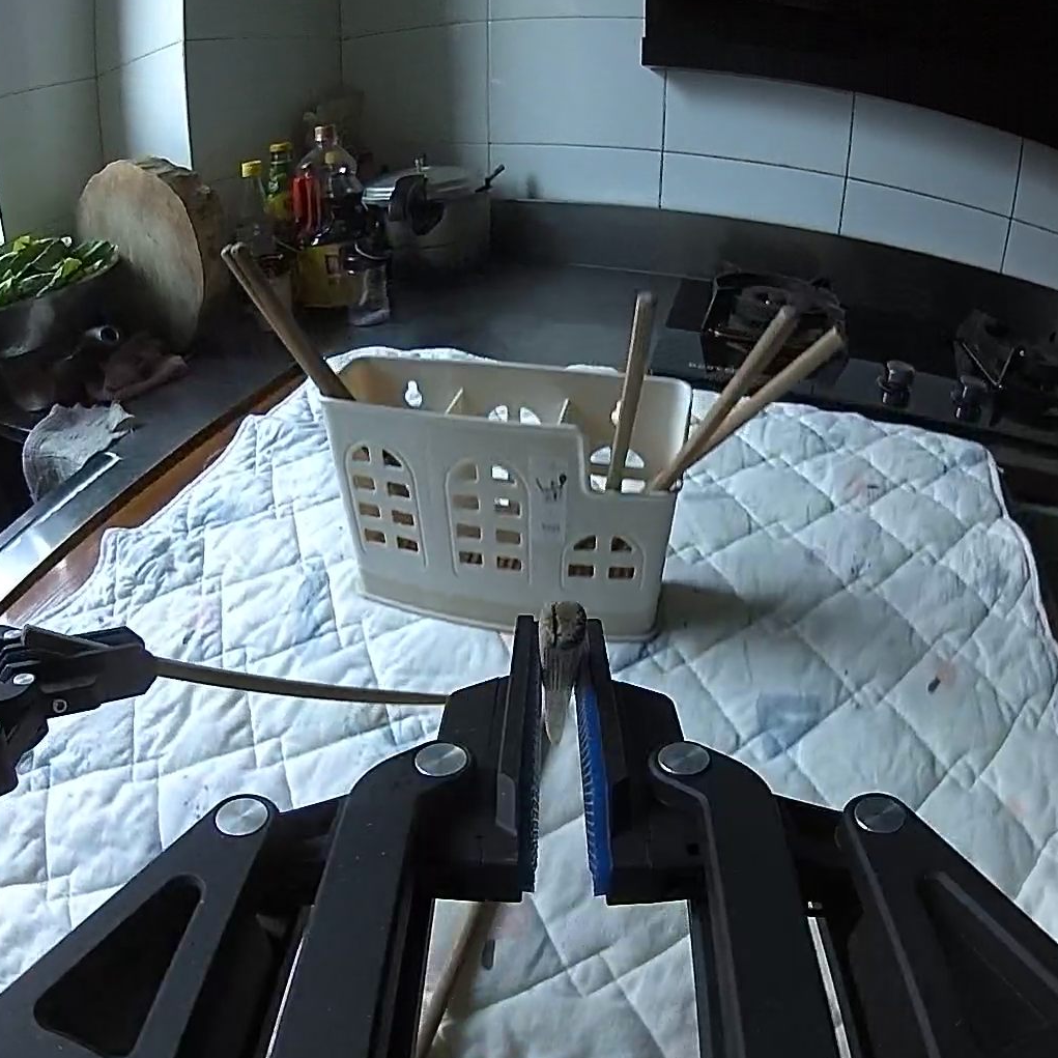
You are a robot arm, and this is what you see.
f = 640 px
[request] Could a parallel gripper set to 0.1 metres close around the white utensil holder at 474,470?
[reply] no
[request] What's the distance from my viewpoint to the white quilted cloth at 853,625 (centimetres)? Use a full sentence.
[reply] From the lens, the white quilted cloth at 853,625 is about 37.3 centimetres away.
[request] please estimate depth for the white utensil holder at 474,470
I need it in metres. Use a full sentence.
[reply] In camera coordinates, the white utensil holder at 474,470 has a depth of 0.319 metres.
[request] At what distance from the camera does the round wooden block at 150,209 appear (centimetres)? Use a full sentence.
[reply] The round wooden block at 150,209 sits 67.5 centimetres from the camera.
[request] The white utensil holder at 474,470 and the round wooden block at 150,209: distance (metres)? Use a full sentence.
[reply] Taking depth into account, the white utensil holder at 474,470 and the round wooden block at 150,209 are 0.703 metres apart.
